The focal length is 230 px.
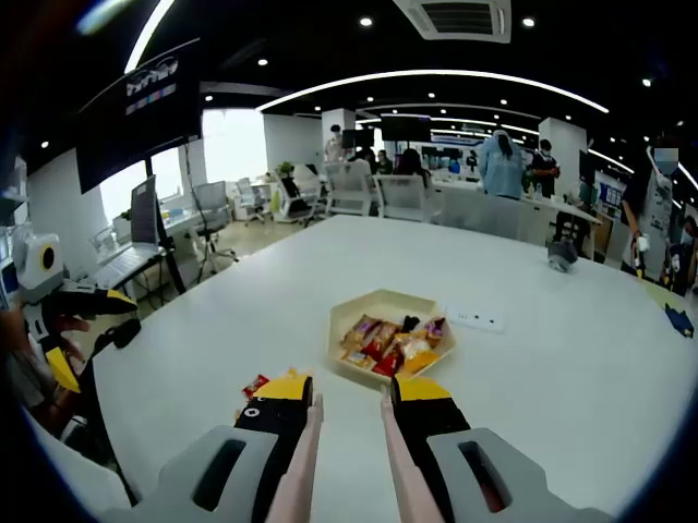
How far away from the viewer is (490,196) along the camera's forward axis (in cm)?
89.5

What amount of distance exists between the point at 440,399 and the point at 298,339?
33.8 centimetres

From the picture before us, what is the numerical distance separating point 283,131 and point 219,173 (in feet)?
7.033

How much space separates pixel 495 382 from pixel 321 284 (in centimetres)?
42.2

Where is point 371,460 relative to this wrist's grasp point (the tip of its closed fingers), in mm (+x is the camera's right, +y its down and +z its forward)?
(9, 158, 65)

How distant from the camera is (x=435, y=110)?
16.364ft

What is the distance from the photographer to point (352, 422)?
24.1 cm

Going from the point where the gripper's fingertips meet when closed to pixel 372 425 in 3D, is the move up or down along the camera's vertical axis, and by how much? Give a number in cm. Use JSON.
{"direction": "down", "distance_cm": 13.5}

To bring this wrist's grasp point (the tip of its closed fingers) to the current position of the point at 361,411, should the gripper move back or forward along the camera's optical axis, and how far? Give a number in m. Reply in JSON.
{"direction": "forward", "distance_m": 0.128}

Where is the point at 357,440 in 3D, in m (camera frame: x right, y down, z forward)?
(0.005, 0.202, 0.218)

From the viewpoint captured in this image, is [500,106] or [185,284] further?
[500,106]

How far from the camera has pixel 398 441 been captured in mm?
58

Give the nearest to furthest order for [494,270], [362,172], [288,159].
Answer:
[494,270] < [362,172] < [288,159]

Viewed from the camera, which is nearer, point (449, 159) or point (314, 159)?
point (449, 159)

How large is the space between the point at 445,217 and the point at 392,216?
1.019 m

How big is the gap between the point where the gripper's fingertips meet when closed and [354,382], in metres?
0.201

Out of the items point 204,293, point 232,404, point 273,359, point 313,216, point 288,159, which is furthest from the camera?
point 288,159

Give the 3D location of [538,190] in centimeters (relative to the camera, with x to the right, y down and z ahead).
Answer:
(227.1, -98.1, 203.4)

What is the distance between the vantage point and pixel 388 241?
78.6 centimetres

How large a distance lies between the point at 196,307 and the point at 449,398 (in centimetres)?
57.3

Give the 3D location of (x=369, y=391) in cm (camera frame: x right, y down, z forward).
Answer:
(2.2, 16.7, 28.4)

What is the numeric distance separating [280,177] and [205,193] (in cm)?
113.3

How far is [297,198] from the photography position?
90.47 inches

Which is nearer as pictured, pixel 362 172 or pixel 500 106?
pixel 362 172

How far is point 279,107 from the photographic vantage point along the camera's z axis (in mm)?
4656

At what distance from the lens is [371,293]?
0.441m

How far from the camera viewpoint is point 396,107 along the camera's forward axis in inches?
202.55
